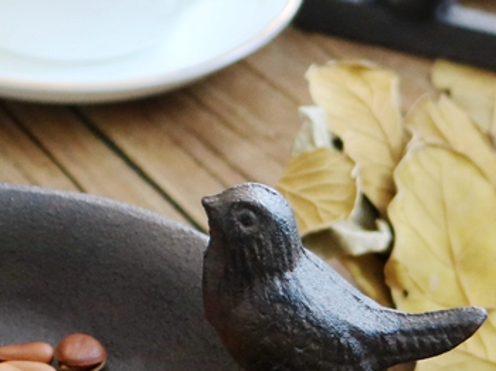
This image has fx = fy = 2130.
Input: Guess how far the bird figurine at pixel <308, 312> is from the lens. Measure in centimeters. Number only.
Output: 46.3
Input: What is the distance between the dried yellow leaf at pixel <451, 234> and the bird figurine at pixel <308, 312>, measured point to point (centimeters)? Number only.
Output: 14.4
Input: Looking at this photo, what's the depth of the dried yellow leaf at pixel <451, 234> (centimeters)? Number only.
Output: 59.2
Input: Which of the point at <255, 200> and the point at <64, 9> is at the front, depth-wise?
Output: point at <255, 200>
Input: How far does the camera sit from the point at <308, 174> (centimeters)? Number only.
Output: 60.5
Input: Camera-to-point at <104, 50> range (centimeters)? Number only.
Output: 65.0
